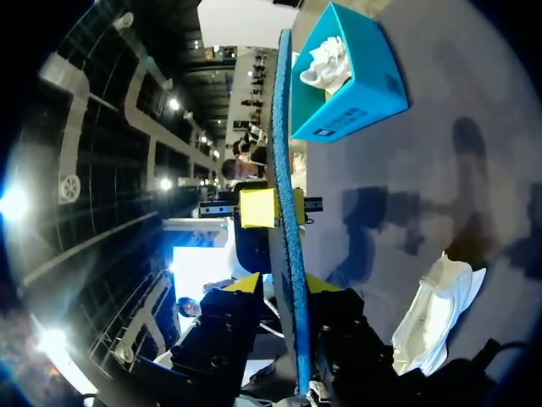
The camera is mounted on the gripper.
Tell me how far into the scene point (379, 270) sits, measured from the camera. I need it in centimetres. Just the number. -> 35.4
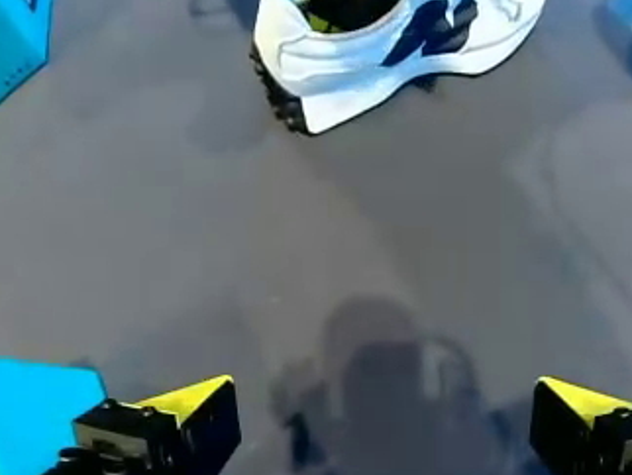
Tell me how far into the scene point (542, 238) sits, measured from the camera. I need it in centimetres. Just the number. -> 27.9
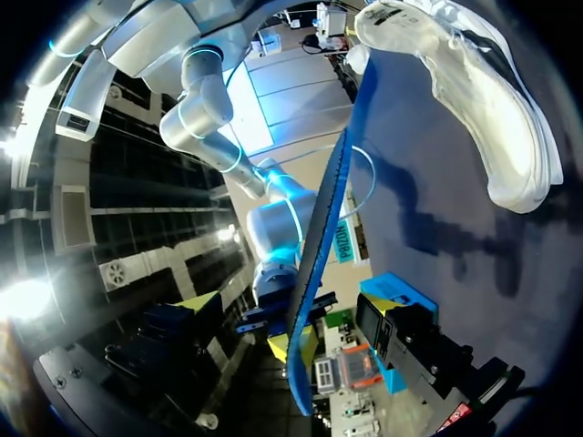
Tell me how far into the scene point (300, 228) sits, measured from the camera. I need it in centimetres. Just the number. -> 40.5
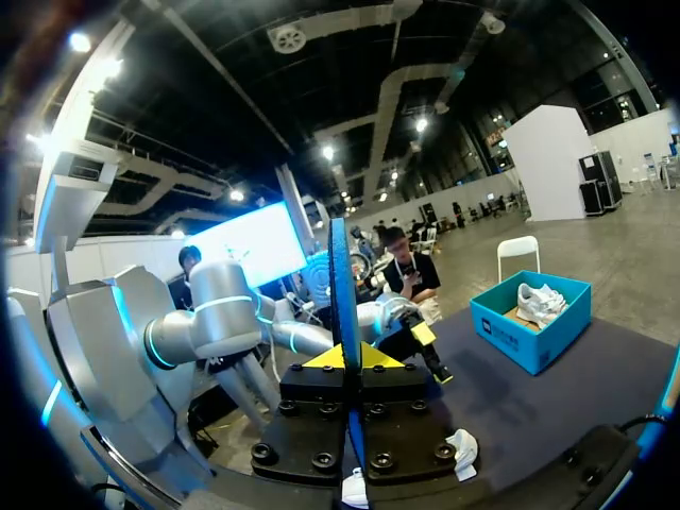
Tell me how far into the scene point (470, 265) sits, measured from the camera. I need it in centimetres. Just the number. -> 395.1
